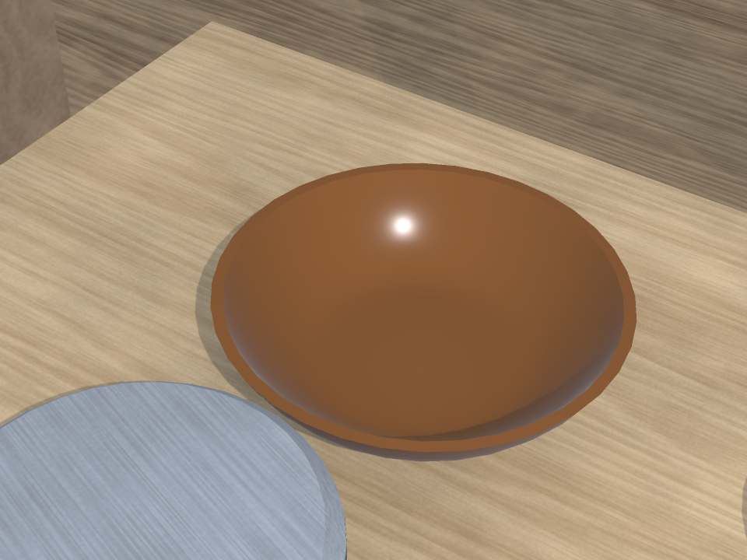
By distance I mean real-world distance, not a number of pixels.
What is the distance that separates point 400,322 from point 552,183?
0.08m

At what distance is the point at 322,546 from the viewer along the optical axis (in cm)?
23.3

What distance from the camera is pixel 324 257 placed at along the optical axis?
0.33 m

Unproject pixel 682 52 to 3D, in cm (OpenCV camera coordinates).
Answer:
(42.8, -31.5, 169.7)

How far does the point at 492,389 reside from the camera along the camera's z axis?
30.7cm

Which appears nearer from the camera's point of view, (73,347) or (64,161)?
(73,347)

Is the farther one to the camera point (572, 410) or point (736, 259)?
point (736, 259)

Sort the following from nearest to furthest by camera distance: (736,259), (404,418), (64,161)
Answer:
(404,418) → (736,259) → (64,161)

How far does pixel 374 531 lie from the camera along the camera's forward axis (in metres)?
0.28

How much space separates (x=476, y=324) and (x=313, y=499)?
0.10 m

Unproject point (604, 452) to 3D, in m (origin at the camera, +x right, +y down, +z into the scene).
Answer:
(0.056, 0.042, 0.298)

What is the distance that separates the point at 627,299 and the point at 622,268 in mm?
11

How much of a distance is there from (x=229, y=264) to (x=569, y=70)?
1412 mm

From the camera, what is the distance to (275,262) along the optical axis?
32.2cm

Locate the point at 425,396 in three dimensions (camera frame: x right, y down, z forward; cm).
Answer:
(1.3, 2.9, 30.5)

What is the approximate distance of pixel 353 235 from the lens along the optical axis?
0.34 metres

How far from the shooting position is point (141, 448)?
0.822 ft

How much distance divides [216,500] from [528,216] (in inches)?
5.12

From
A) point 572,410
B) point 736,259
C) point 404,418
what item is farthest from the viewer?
point 736,259

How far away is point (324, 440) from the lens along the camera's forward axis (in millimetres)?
299

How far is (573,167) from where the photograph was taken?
0.38 meters

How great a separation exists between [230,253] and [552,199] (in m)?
0.09
